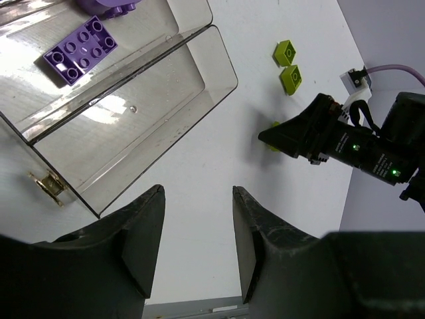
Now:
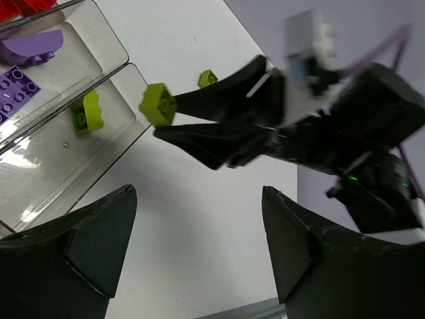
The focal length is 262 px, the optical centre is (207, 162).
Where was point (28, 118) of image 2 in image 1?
[101, 76]
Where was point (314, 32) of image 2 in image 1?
out of view
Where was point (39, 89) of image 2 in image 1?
[116, 45]
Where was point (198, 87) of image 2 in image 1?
[273, 59]
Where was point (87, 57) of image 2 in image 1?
[165, 12]
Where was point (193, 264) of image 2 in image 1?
[235, 246]
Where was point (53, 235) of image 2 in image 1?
on the gripper
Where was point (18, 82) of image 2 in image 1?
[96, 34]
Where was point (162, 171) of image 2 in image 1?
[222, 147]
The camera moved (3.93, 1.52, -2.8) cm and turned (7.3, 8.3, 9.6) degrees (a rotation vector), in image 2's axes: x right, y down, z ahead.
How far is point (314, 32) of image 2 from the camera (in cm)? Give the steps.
In image 1: out of view, so can't triangulate
Depth ≈ 17.2 cm
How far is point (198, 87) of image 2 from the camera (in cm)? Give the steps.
In image 1: (273, 59)
Lens distortion: small
With the camera's turn undone = (273, 59) rotated by (-7.3, -8.3, -9.6) degrees = (218, 92)
Parallax in x = 218 − 198 = 20 px
Pixels from centre = 218 − 207 = 11 px
Depth = (focal length × move right − pixels from centre × move ahead) / parallax = (262 × 3.93 − 11 × (-2.8)) / 20 = (1029.66 − (-30.8)) / 20 = 1060.46 / 20 = 53.0 cm
